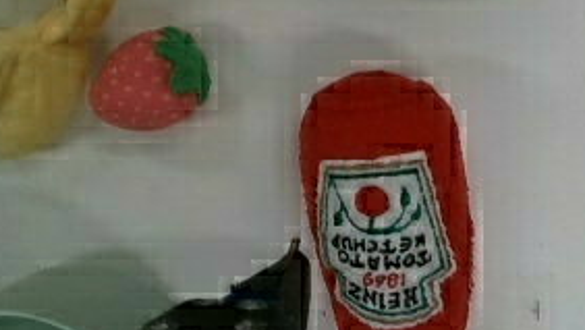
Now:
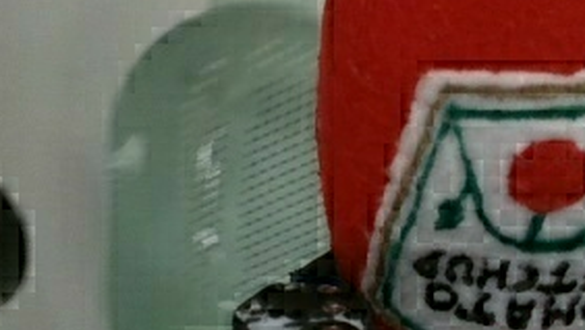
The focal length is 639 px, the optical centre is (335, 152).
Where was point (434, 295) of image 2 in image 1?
moved
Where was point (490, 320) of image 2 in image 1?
moved
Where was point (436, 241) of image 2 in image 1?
moved
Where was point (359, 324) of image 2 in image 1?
on the gripper
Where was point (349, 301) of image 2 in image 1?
on the gripper
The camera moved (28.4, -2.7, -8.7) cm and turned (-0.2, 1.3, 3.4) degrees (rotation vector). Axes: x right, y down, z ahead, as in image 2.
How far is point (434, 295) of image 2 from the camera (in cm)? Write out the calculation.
In image 1: it moved, so can't triangulate
Estimated depth ≈ 11.3 cm
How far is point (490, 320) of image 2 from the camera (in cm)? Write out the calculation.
In image 1: it moved, so can't triangulate
Estimated depth ≈ 11.3 cm
